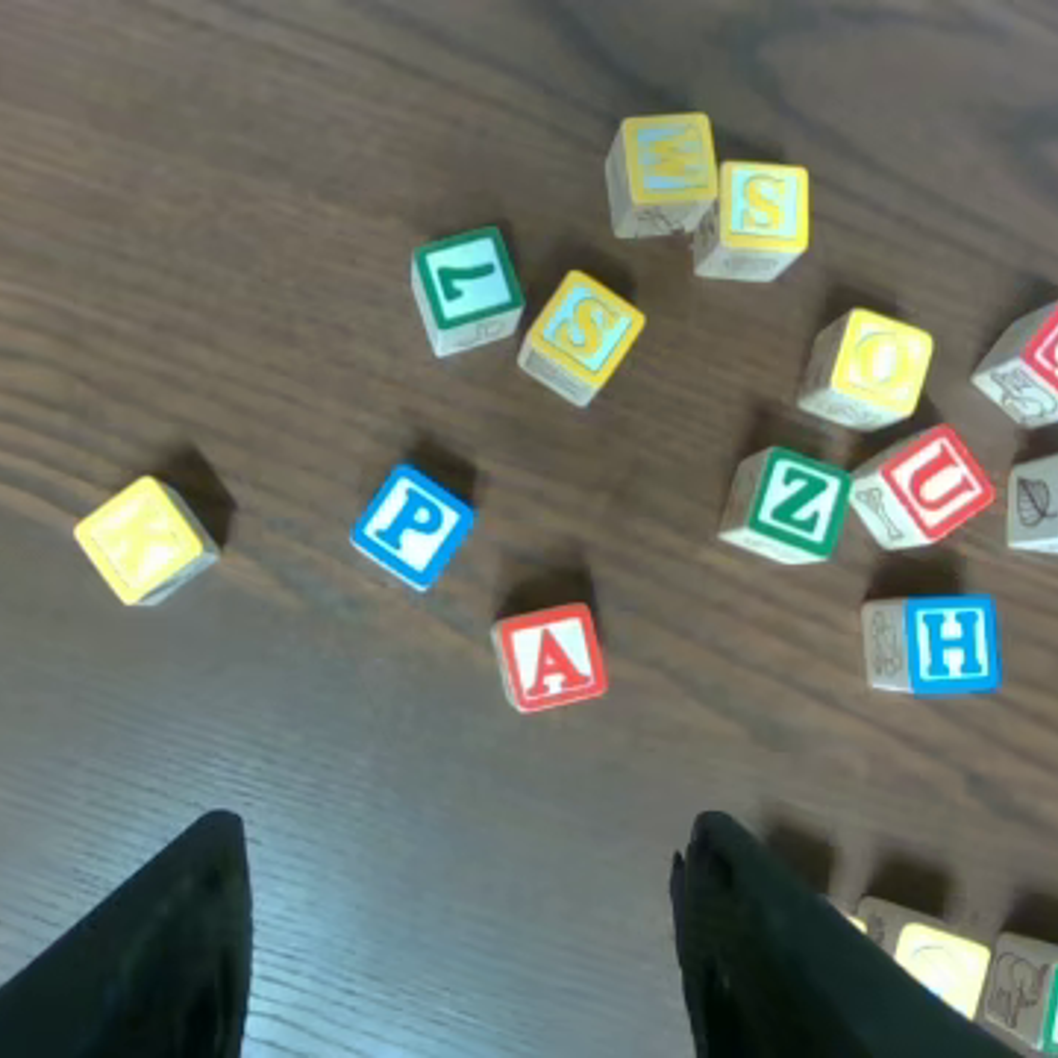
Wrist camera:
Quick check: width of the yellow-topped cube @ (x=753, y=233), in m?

Approximately 0.035 m.

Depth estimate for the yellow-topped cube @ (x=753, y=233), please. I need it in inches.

About 12.6 in.

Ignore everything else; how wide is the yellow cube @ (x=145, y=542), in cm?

Best guess: 3.4 cm.

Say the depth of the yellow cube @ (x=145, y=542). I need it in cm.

Approximately 29.9 cm.

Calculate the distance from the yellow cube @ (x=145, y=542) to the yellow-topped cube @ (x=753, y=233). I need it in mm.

My estimate is 223 mm.

